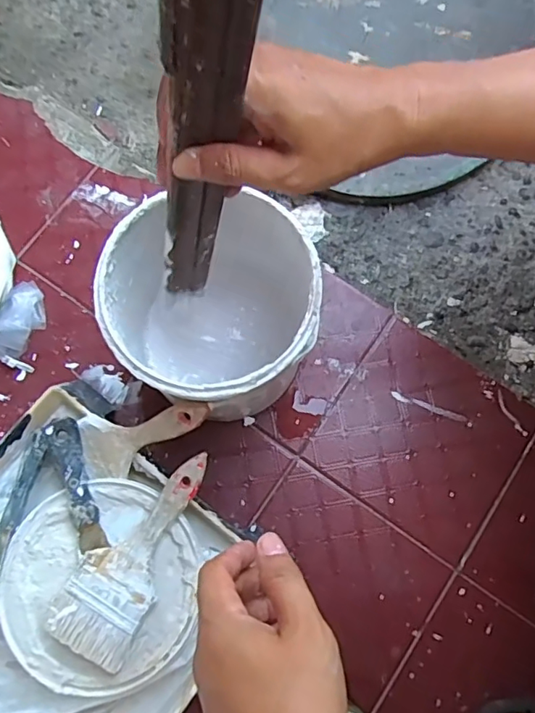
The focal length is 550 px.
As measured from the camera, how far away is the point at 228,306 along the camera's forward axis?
0.616 meters

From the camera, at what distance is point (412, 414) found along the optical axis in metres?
0.609

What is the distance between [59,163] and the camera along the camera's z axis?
27.35 inches

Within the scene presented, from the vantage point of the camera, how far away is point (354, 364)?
0.623m

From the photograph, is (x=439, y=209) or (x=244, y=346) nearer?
(x=244, y=346)

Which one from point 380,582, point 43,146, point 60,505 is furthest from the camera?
point 43,146

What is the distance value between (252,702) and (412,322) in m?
0.505

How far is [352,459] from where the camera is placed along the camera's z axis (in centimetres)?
59.4

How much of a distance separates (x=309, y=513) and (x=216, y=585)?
11.64 inches

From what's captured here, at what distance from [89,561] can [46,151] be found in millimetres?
510

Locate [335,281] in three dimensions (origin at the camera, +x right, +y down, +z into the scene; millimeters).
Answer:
(80, -88, 643)

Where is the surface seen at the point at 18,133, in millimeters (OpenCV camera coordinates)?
(-321, -287, 704)

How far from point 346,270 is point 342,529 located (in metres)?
0.312

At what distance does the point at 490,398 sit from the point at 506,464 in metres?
0.073

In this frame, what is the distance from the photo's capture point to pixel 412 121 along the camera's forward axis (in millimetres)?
290

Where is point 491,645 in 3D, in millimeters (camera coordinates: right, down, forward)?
(229, 295, 557)

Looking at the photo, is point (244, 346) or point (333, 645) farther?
point (244, 346)

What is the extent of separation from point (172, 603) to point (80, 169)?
1.722 feet

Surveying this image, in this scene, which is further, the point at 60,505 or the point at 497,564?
the point at 497,564

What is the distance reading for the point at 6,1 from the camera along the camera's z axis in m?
0.820

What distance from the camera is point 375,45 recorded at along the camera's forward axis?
2.439 ft

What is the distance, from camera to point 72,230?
0.671 metres

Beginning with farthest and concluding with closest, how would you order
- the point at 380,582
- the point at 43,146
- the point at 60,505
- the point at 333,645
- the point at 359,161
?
the point at 43,146, the point at 380,582, the point at 60,505, the point at 359,161, the point at 333,645
